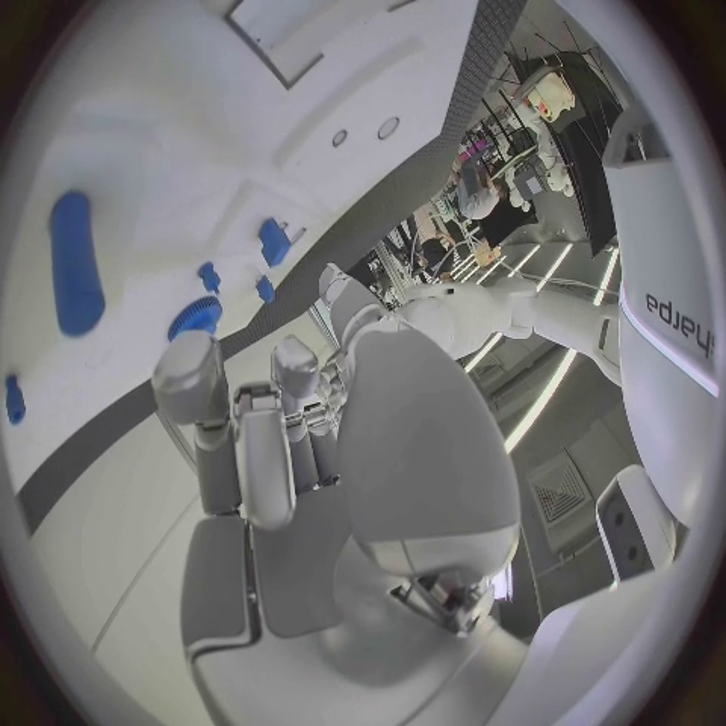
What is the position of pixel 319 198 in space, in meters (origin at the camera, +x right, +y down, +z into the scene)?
(-0.035, -0.127, 0.172)

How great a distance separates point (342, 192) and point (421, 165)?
176 millimetres

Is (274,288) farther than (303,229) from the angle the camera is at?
Yes

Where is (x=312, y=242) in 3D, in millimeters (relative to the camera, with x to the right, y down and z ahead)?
(-61, -134, 262)

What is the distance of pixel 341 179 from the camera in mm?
163

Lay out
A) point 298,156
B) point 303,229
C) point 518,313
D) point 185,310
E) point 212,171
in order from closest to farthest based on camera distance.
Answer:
point 212,171
point 298,156
point 185,310
point 303,229
point 518,313

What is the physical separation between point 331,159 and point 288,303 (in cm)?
37.5

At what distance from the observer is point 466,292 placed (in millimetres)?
286

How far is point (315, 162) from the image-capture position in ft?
0.392

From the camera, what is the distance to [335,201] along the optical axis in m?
0.199

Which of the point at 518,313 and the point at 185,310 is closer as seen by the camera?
the point at 185,310

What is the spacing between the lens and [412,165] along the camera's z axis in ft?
0.799

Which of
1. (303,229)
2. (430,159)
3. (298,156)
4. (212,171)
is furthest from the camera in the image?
(430,159)

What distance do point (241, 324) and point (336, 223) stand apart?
20.8cm

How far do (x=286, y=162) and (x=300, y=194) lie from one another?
0.043 meters

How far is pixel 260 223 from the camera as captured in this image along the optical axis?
0.141 meters

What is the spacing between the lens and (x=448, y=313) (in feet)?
0.841

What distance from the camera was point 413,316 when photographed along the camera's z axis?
25.0 centimetres

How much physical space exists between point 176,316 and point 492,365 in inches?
167.66

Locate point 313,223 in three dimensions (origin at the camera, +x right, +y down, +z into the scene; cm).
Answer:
(-4.8, -12.8, 20.9)

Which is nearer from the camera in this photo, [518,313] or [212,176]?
[212,176]

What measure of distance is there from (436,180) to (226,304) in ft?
1.545

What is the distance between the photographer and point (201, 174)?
6.9cm
